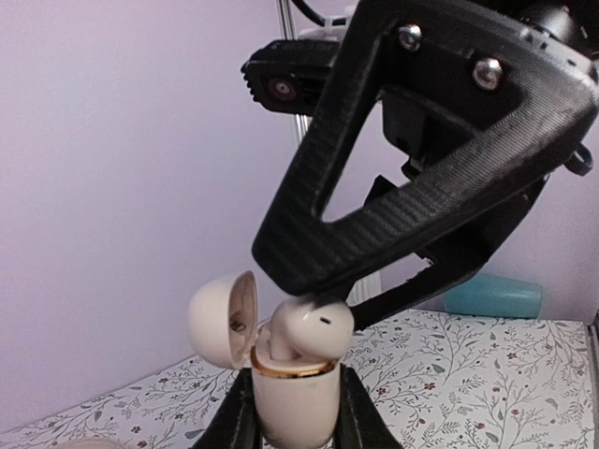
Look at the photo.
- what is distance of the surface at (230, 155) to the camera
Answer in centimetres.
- 71.4 cm
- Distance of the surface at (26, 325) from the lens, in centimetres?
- 37.9 cm
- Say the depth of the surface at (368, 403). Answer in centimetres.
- 6.8 cm
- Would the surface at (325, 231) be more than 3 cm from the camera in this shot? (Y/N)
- Y
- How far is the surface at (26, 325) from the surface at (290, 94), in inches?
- 21.9 in
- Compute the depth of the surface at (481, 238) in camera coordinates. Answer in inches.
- 4.8 in
